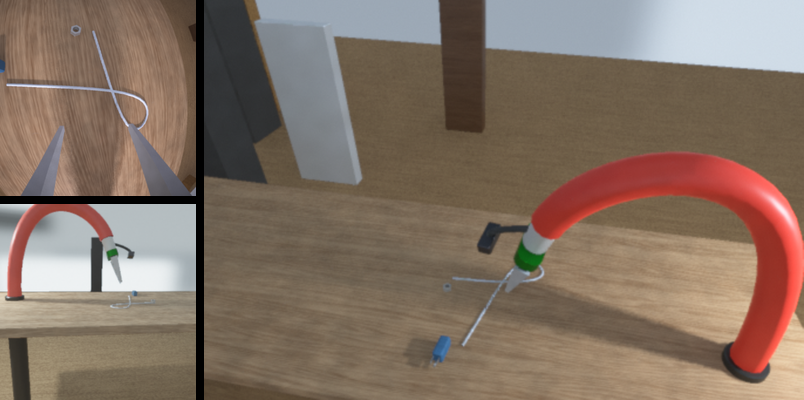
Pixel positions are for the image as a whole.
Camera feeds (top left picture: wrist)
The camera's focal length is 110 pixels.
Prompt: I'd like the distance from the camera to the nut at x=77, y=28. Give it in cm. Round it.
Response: ~19 cm

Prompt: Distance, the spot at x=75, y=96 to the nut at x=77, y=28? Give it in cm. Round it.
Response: ~14 cm

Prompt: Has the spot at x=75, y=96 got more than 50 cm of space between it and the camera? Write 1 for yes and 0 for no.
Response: 0

